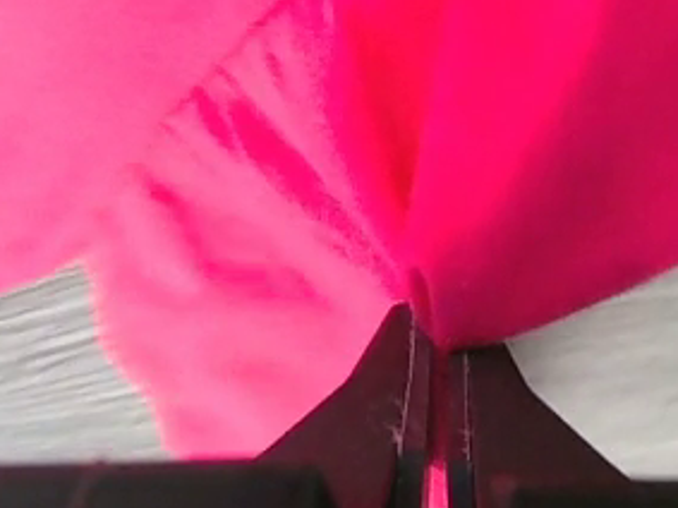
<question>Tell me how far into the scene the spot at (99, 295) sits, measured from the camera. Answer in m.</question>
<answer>0.240 m</answer>
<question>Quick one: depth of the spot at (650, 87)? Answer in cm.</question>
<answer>13.2 cm</answer>
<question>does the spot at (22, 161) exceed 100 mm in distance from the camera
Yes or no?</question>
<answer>Yes</answer>
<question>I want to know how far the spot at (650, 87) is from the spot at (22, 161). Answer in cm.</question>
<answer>15.9 cm</answer>
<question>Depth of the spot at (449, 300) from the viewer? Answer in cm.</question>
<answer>13.1 cm</answer>
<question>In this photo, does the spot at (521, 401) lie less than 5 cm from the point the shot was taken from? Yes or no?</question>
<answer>No</answer>
